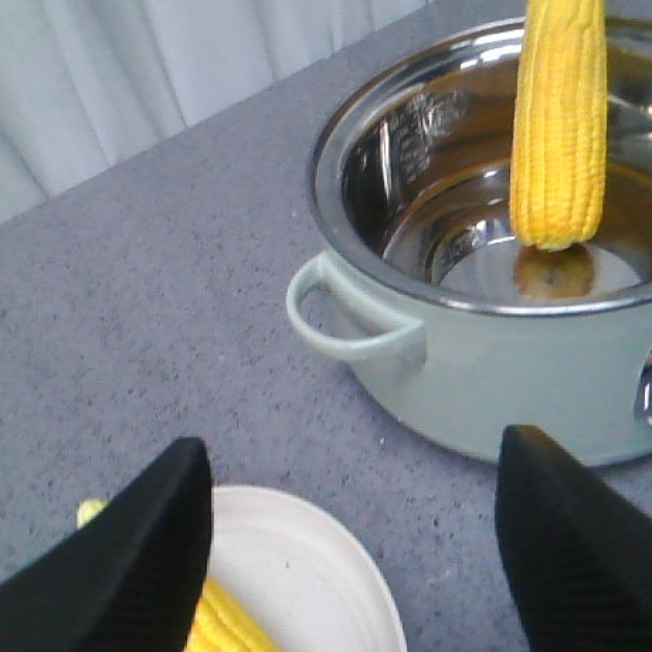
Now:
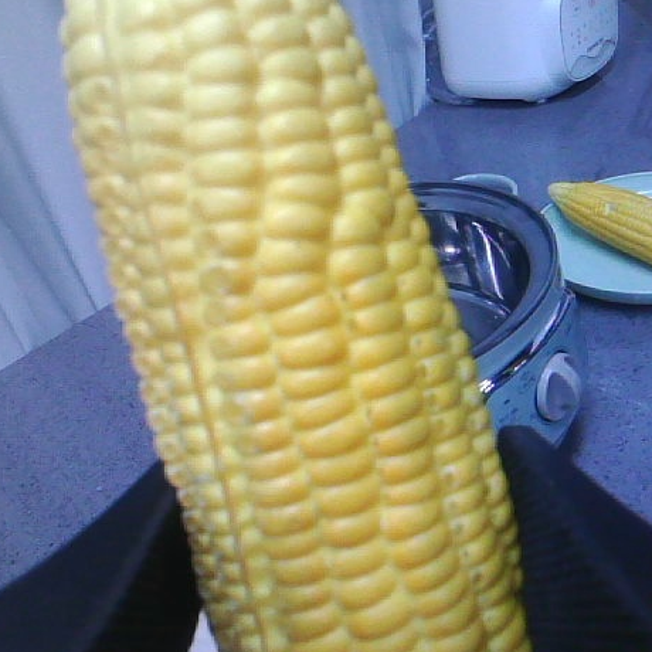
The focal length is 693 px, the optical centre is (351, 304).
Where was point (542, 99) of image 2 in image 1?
out of view
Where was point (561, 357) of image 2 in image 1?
out of view
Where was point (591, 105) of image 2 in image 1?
out of view
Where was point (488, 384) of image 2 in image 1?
out of view
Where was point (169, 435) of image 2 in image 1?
moved
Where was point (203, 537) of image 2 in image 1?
moved
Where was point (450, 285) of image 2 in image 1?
[620, 162]
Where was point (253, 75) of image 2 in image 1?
out of view
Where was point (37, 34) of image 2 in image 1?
out of view
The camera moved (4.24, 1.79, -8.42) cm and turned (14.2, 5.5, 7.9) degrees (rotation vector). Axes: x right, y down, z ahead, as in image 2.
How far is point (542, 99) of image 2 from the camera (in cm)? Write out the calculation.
In image 1: out of view, so can't triangulate
Estimated depth ~ 92.9 cm
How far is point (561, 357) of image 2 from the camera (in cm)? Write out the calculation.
In image 1: out of view, so can't triangulate
Estimated depth ~ 39.5 cm
